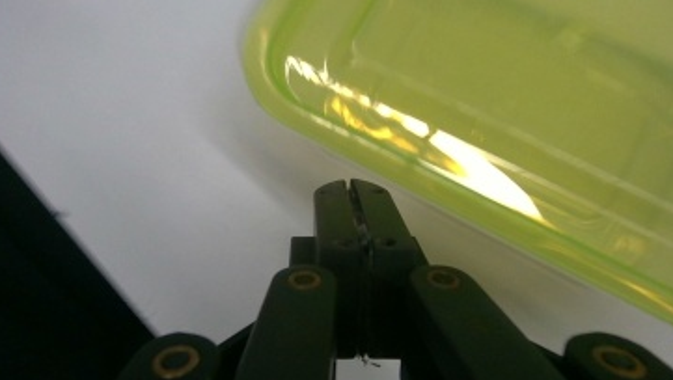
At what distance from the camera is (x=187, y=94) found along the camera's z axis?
153mm

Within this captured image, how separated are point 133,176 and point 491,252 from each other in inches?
5.19

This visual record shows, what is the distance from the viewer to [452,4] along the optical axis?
15.8cm

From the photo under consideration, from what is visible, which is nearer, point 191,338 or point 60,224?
point 191,338

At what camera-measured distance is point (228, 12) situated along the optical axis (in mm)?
160

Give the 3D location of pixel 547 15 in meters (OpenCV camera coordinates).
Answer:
(0.079, -0.066, 0.157)

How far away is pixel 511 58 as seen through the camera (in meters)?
0.154

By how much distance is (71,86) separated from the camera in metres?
0.155

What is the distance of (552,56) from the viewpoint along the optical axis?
15.4 cm

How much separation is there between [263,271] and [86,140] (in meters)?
0.086

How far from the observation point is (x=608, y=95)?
0.151 m

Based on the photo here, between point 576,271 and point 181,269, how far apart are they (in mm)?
135

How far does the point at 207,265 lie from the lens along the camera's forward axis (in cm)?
14.2

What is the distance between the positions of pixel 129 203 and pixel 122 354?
5.5 centimetres

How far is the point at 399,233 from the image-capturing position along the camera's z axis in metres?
0.083

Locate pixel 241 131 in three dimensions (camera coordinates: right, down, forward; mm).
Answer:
(-36, -22, 151)

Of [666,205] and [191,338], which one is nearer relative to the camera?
[191,338]

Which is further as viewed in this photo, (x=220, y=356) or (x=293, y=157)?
(x=293, y=157)

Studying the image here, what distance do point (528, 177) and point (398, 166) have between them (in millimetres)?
46

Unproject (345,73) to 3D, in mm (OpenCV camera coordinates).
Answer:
(3, -44, 154)
